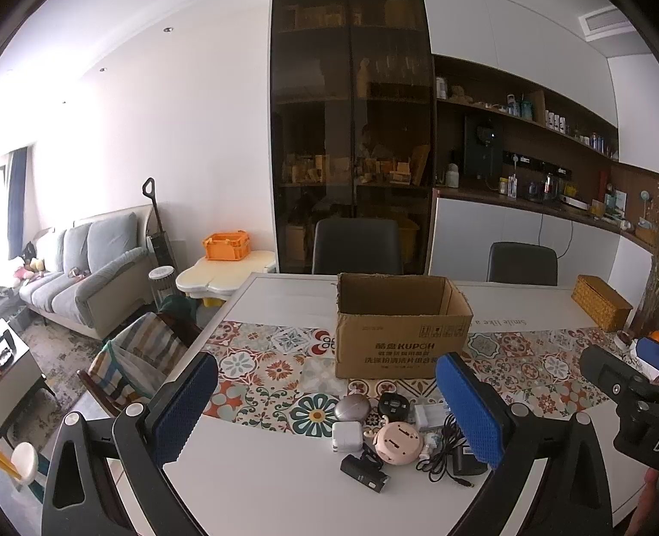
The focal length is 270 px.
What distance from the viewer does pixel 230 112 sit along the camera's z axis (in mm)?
1505

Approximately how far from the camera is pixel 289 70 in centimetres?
106.9

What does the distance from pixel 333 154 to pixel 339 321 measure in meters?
1.104

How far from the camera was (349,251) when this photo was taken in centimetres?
114.9

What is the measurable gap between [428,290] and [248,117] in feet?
5.363

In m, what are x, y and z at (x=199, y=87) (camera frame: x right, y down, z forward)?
(-0.945, -1.343, 1.431)

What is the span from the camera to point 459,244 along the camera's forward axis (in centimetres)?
121.3

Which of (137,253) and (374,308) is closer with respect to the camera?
(374,308)

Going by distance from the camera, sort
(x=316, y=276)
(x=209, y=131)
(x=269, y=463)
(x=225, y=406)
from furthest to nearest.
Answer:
(x=209, y=131)
(x=316, y=276)
(x=225, y=406)
(x=269, y=463)

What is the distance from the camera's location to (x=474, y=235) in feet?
3.877

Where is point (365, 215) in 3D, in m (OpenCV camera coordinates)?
(0.197, -0.288, 1.411)

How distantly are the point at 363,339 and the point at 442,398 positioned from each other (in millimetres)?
192

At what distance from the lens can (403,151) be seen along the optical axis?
125.0 centimetres

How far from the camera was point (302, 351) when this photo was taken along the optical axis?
0.539 meters

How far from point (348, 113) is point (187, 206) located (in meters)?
1.374

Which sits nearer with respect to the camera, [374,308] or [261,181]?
[374,308]

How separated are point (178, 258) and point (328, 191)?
1.435m

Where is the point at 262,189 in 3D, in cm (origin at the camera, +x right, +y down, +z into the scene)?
(-45.2, -53.4, 169.4)

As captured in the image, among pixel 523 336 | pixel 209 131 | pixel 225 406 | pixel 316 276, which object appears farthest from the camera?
pixel 209 131

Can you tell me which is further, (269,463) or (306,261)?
(306,261)

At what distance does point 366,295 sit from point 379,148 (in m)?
1.006

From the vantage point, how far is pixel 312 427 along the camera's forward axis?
1.197 feet

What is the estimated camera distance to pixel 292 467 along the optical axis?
29.6cm
